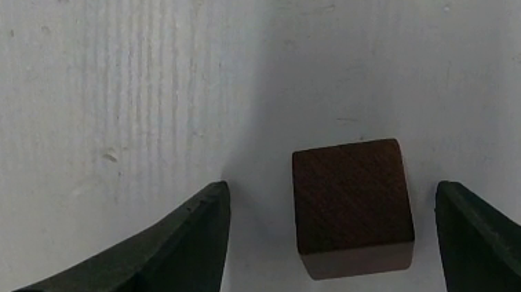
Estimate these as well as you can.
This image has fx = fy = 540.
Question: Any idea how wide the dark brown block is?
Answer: 2.9cm

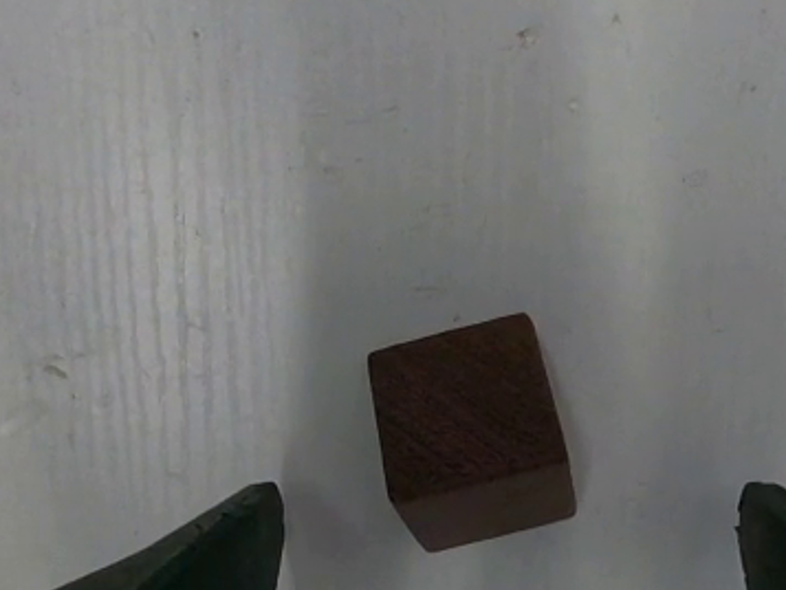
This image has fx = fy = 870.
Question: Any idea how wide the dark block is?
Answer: 2.9cm

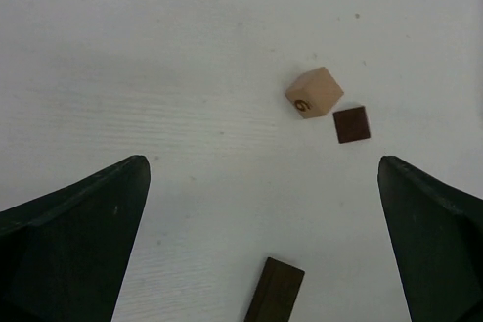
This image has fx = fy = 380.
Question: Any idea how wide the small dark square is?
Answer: 3.2cm

